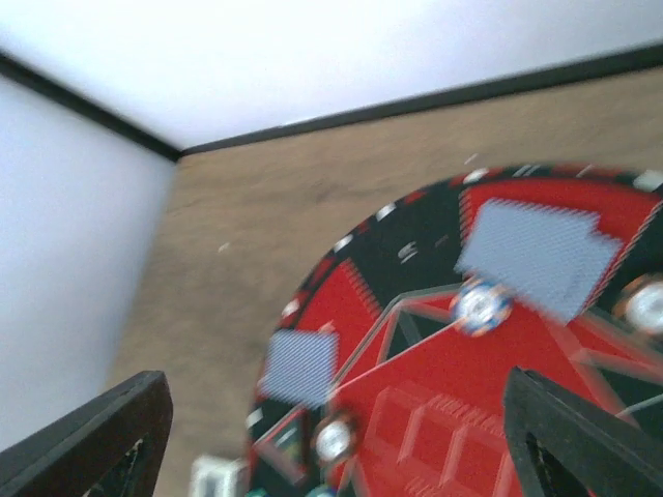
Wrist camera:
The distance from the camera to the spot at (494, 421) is 294 mm.
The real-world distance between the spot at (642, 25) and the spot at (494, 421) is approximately 313 mm.
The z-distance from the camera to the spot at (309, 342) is 422 mm.
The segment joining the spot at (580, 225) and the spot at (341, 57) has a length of 272 mm.
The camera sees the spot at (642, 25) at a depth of 297 mm.
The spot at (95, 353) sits 708 mm from the camera.
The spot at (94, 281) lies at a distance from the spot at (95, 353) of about 129 mm.
